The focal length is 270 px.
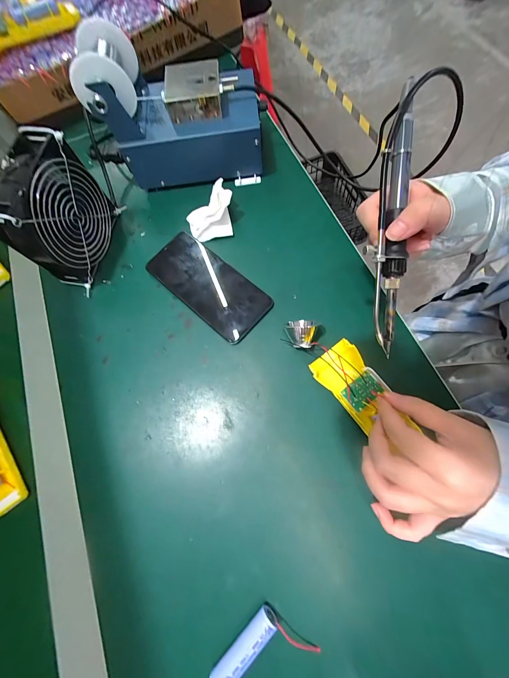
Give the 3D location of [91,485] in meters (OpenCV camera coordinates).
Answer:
(-0.168, 0.151, 0.283)

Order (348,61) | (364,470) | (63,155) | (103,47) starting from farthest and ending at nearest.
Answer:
(348,61) → (103,47) → (63,155) → (364,470)

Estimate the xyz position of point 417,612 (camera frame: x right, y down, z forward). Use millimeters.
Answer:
(145, 244, 244)

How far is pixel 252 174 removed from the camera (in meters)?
0.388

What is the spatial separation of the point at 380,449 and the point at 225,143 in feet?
1.257

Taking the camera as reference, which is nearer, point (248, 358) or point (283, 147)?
point (248, 358)

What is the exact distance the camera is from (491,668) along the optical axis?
8.83 inches

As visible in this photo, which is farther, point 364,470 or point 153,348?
point 153,348

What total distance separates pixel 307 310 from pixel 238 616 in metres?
0.301

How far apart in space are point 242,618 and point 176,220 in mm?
450

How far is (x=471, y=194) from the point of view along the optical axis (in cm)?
21.4

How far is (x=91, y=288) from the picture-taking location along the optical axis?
0.359 meters

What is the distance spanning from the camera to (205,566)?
0.850 ft

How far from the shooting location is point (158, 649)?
0.793ft

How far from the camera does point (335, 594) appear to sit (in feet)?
0.819

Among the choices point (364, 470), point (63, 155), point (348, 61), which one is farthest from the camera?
point (348, 61)

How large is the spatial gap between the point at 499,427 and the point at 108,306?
41.5 centimetres

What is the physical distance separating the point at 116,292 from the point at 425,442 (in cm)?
36.9

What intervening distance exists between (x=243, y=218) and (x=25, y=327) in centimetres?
32.0

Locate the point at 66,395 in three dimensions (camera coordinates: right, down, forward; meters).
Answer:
(-0.217, 0.066, 0.317)

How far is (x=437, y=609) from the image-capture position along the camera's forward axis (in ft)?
0.798

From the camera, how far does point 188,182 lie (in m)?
0.392

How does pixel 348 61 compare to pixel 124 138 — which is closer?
pixel 124 138
